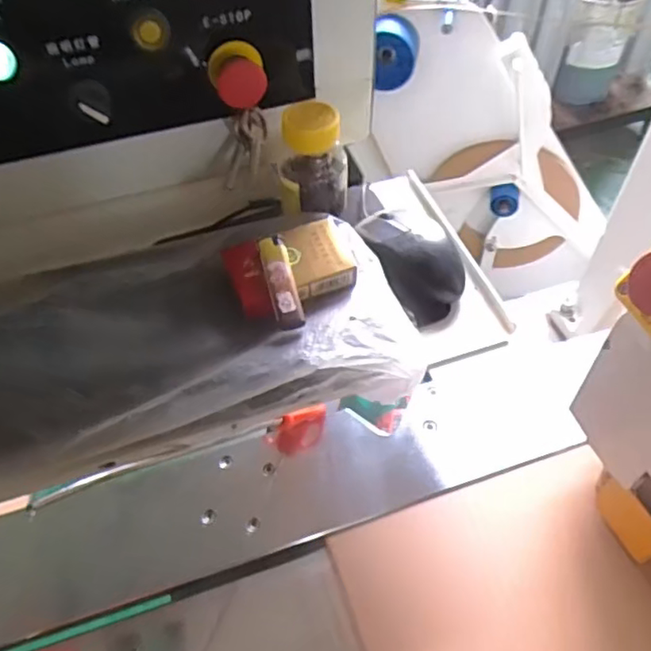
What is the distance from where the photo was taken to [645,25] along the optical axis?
218.6 centimetres

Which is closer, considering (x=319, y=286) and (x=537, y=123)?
(x=319, y=286)

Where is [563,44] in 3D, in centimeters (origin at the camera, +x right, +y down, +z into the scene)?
(83.6, -98.9, 215.2)

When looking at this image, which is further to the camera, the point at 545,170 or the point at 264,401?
the point at 545,170

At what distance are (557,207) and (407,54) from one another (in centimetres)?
52.7

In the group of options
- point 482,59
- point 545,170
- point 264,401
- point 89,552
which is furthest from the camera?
point 545,170

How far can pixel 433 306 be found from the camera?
48.9 cm

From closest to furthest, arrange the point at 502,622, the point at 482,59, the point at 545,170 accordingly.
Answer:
the point at 502,622
the point at 482,59
the point at 545,170

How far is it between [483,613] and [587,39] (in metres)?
2.238

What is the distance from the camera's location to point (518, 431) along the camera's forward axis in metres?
1.117

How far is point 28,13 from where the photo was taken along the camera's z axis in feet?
1.467

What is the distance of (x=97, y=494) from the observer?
54.3 centimetres

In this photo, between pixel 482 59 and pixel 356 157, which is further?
pixel 356 157

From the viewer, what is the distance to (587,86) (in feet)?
7.552

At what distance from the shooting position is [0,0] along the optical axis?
1.406 feet

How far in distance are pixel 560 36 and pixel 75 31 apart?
6.886 ft

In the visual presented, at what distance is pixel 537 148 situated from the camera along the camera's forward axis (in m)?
1.405

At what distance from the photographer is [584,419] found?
1.706ft

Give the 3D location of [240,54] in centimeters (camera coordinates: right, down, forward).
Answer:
(-6.8, -21.8, 49.2)

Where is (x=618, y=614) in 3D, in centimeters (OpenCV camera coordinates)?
(23.2, 22.8, 48.3)

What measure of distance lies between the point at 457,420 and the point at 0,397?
0.872 m

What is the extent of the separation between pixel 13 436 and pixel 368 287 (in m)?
0.270

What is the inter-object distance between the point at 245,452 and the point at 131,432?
20.0cm
